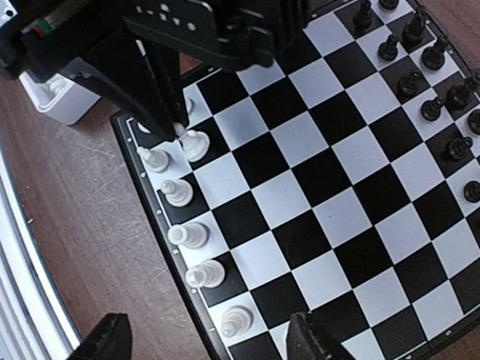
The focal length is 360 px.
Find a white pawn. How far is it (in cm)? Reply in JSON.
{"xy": [208, 274], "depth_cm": 23.0}
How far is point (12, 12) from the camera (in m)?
0.375
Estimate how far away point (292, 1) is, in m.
0.086
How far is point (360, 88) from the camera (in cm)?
24.5
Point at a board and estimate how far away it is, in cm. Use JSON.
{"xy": [332, 205], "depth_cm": 22.9}
